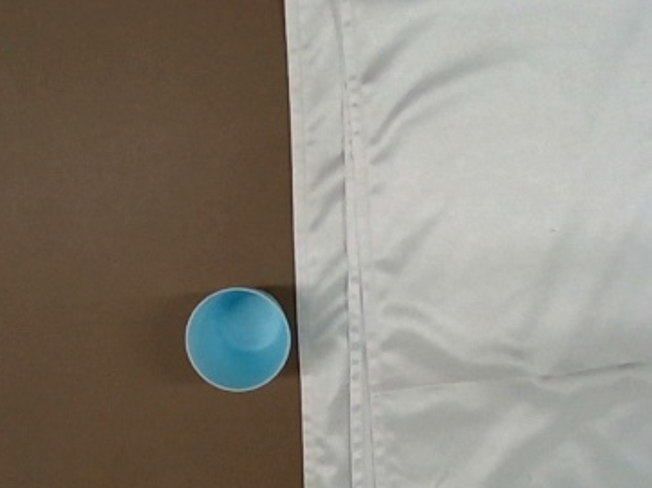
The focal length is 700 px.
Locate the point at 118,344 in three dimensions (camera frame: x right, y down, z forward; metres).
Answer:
(-0.177, 0.086, 0.592)

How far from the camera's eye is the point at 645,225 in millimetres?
583

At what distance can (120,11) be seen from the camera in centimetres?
57.6

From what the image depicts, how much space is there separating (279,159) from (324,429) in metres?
0.231

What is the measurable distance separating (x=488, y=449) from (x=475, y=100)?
0.967ft

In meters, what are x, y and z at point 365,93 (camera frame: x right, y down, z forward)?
(0.032, -0.123, 0.578)

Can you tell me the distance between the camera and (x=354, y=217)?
584mm

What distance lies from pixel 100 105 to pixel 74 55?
0.149 feet

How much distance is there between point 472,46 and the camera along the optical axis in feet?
1.889

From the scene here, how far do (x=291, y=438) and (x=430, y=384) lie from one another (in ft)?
0.420

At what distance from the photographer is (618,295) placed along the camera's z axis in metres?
0.587

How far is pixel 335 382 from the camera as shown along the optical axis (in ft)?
1.940

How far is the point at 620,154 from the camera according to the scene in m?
0.580

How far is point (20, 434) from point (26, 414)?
1.8cm

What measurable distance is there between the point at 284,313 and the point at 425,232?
0.135 m

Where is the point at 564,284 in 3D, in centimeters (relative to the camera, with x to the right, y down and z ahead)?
(20.0, 3.4, 58.6)

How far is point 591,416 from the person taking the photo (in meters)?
0.593

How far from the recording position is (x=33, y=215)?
58.6 centimetres
